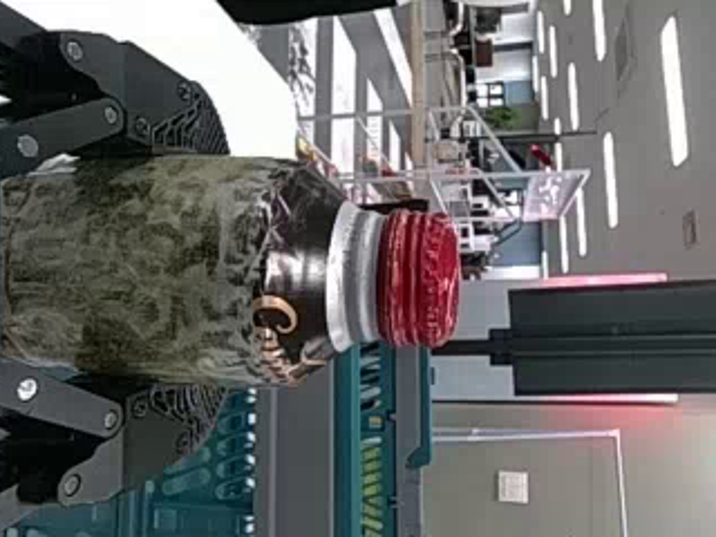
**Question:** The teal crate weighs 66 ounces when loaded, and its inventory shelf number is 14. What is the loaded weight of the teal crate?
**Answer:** The teal crate weighs 66 ounces when loaded.

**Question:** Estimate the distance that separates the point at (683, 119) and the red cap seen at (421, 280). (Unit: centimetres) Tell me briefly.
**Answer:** It comes to 473 centimetres.

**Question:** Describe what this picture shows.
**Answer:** A black two-fingered gripper grasps an item in a large indoor room with ceiling lights and teal plastic crates, and the view is turned on its side.

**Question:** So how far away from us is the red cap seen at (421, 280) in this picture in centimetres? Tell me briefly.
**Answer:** Estimated at 13 centimetres.

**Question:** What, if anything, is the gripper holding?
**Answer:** The gripper is holding a bottle with a red lid.

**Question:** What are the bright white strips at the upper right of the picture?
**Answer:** Ceiling lights

